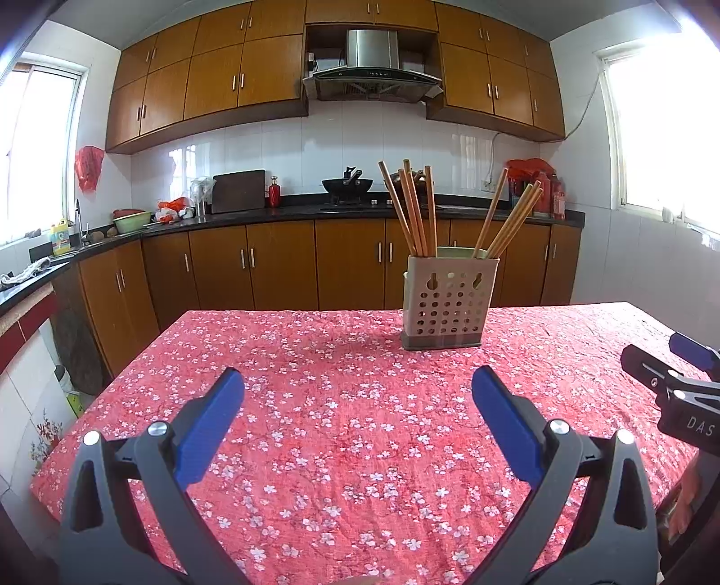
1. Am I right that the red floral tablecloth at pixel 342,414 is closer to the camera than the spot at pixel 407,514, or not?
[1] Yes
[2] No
[2] No
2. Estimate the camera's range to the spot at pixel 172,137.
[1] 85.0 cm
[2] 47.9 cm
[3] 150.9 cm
[3] 150.9 cm
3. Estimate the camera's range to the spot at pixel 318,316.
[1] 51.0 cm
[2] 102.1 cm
[1] 51.0 cm
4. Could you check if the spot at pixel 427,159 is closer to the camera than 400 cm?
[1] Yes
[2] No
[1] Yes
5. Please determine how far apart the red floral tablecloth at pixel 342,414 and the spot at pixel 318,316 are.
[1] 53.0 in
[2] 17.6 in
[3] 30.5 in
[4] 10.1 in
[4] 10.1 in
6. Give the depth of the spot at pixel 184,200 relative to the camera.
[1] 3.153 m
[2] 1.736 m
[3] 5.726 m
[2] 1.736 m
